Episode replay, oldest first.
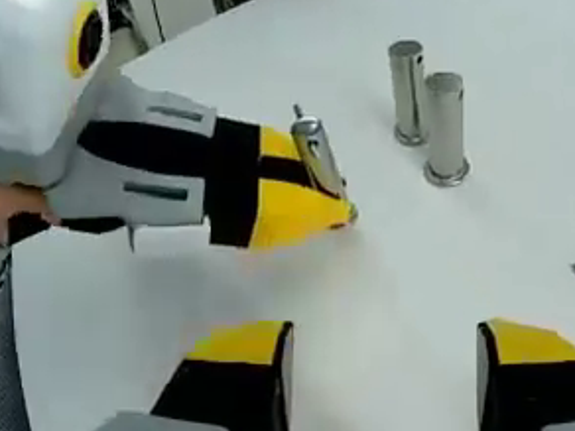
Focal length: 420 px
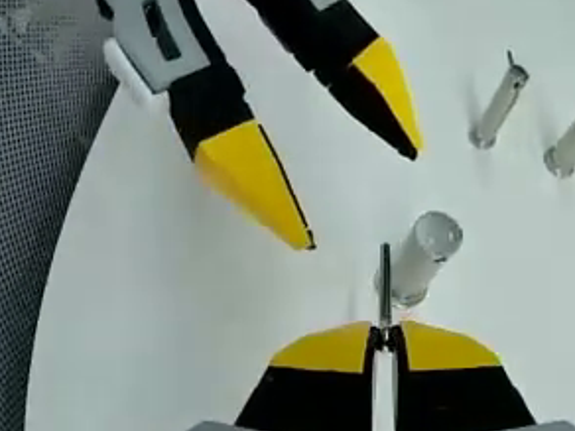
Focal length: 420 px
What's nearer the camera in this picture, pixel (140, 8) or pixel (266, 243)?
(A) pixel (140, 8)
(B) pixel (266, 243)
A
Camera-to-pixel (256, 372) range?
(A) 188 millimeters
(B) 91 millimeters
A
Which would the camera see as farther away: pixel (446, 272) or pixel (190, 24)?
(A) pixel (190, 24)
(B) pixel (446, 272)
B
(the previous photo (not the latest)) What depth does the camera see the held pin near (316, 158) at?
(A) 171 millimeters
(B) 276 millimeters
A
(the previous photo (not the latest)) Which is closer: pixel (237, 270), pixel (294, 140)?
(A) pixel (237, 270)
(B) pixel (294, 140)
B
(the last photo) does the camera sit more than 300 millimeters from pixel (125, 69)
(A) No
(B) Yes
A
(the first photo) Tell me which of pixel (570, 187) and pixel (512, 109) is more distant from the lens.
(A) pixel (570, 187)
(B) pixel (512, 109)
B
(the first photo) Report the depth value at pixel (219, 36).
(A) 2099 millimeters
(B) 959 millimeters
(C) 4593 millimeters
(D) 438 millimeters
D
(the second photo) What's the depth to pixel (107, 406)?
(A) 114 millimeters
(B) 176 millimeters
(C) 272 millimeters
B
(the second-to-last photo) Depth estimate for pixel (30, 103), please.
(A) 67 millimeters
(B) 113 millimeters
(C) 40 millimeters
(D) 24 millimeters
B
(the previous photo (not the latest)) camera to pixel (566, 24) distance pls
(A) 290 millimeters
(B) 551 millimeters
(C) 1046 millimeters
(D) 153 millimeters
A
